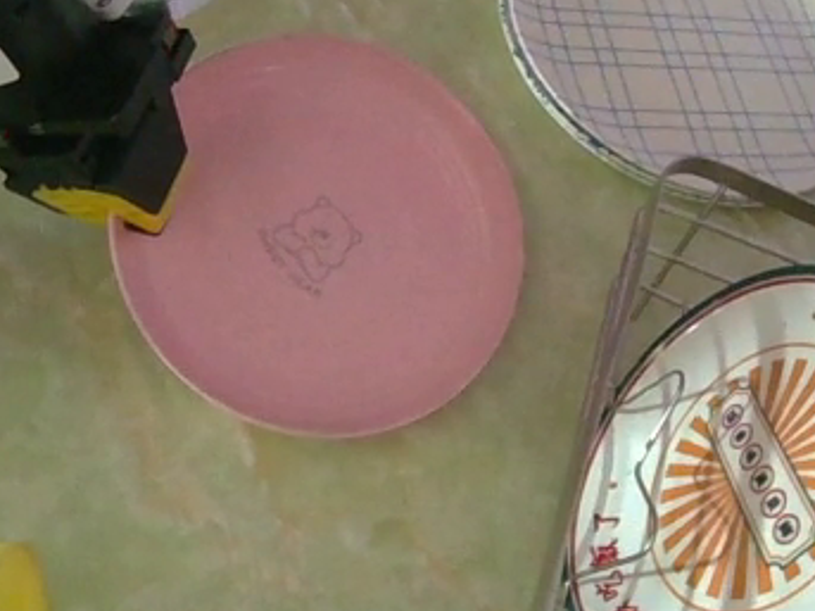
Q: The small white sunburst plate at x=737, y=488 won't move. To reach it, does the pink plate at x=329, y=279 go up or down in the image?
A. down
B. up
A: A. down
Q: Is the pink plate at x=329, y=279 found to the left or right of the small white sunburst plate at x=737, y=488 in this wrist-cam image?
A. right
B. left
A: B. left
